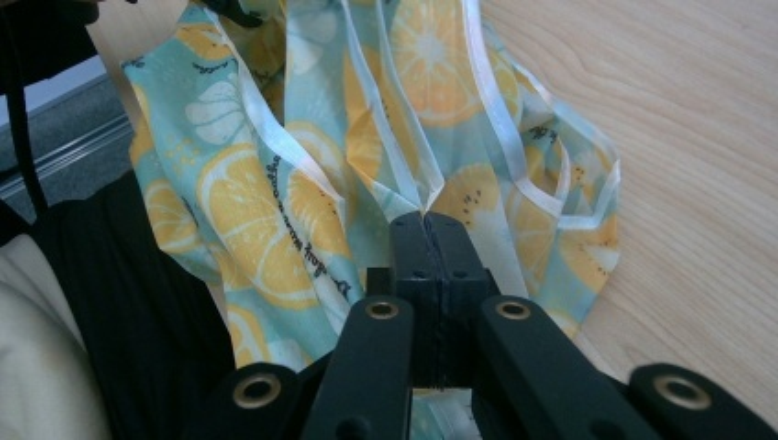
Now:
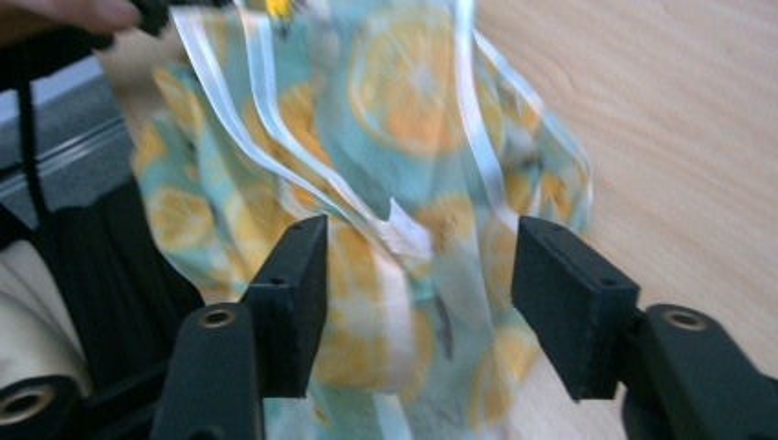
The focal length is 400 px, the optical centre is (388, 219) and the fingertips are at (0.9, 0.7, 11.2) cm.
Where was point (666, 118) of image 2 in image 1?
[680, 94]
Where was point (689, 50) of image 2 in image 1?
[700, 26]
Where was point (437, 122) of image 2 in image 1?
[452, 91]
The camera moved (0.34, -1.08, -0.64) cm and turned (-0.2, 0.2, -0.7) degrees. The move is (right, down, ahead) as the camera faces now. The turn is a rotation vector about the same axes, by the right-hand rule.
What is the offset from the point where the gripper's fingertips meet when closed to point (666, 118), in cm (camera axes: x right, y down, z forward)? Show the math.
Same point in image 1: (680, 94)
Lens distortion: small
Corrected for the turn = (680, 94) rotated by (0.2, -0.2, 0.7) degrees = (680, 96)
Parallax in y = 96 - 118 = -22 px
Pixels from centre = 96 - 219 = -123 px
Depth = (focal length * move down - pixels from centre * move ahead) / parallax = (400 * (-1.08) - (-123) * (-0.64)) / (-22) = (-432 - 78.72) / (-22) = -510.72 / (-22) = 23.2 cm
Right of the camera: about 16.3 cm
Down from the camera: about -5.9 cm
From the fingertips = (right, down, depth) - fingertips = (16.3, -5.9, 23.2) - (0.9, 0.7, 11.2) = (15.4, -6.6, 12.0) cm
Between the fingers? no
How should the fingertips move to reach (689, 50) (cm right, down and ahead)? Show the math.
Same point in image 1: (700, 26)
Lens distortion: small
Corrected for the turn = (700, 26) rotated by (0.2, -0.2, 0.7) degrees = (701, 29)
Parallax in y = 29 - 50 = -21 px
Pixels from centre = 29 - 219 = -190 px
Depth = (focal length * move down - pixels from centre * move ahead) / parallax = (400 * (-1.08) - (-190) * (-0.64)) / (-21) = (-432 - 121.6) / (-21) = -553.6 / (-21) = 26.4 cm
Right of the camera: about 20.1 cm
Down from the camera: about -11.3 cm
From the fingertips = (right, down, depth) - fingertips = (20.1, -11.3, 26.4) - (0.9, 0.7, 11.2) = (19.2, -12.0, 15.2) cm
Between the fingers? no
